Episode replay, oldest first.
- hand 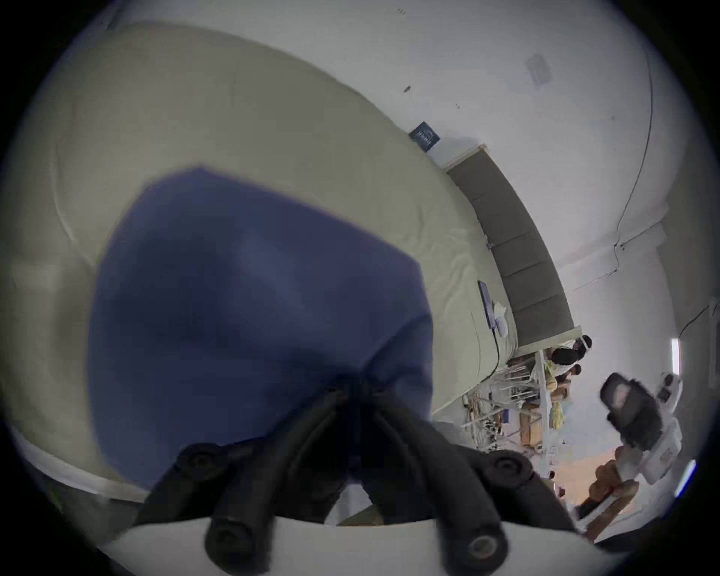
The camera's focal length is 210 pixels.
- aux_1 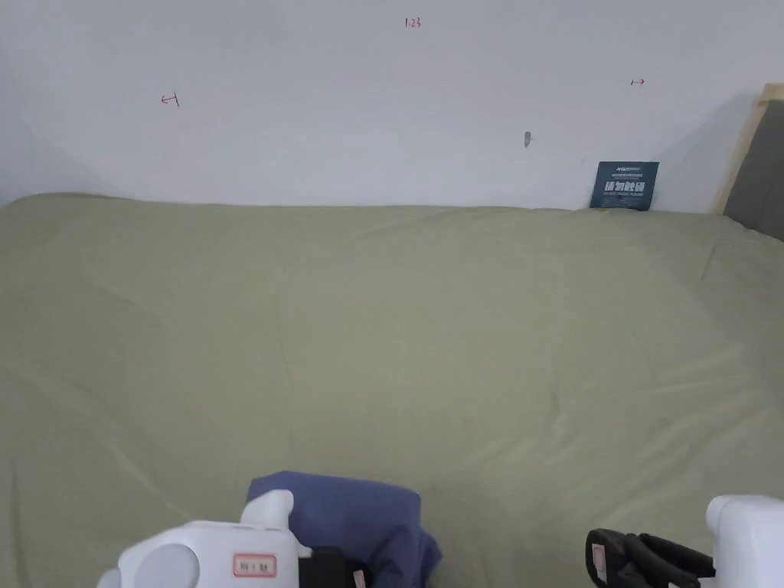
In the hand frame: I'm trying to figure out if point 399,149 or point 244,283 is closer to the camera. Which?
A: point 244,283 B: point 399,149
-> A
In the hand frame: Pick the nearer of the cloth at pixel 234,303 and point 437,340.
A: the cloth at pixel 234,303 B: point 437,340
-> A
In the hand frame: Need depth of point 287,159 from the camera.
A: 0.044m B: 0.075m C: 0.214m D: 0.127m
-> C
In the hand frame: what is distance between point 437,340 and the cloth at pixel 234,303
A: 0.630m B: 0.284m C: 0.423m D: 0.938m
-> B
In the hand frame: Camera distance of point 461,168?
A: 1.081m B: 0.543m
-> A
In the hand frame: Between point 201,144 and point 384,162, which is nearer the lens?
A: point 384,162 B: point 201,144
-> B
